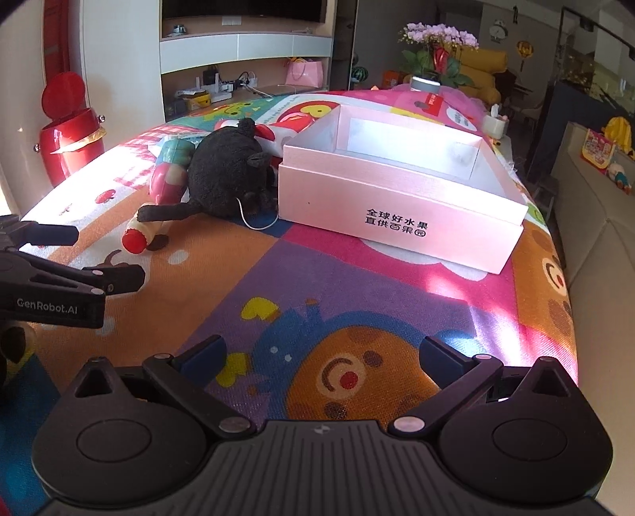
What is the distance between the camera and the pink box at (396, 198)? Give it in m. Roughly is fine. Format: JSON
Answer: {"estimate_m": 0.21}
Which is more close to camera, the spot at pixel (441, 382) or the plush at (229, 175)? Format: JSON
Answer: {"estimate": "spot at pixel (441, 382)"}
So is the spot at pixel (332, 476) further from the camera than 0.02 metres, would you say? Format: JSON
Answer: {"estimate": true}
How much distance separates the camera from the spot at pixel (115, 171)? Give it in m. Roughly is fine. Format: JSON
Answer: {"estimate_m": 0.32}
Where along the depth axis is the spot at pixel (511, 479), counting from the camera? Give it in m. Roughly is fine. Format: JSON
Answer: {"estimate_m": 0.03}
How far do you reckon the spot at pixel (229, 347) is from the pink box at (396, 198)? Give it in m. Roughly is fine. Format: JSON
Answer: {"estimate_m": 0.15}
